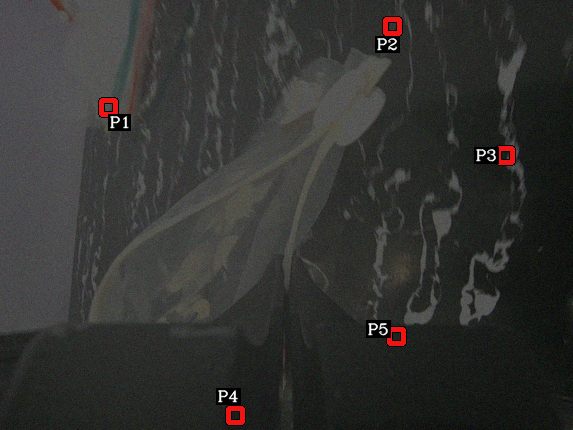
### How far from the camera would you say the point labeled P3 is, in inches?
9.2

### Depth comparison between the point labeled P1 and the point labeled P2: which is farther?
point labeled P1

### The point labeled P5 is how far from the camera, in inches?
1.3

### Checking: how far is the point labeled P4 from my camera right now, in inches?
1.5

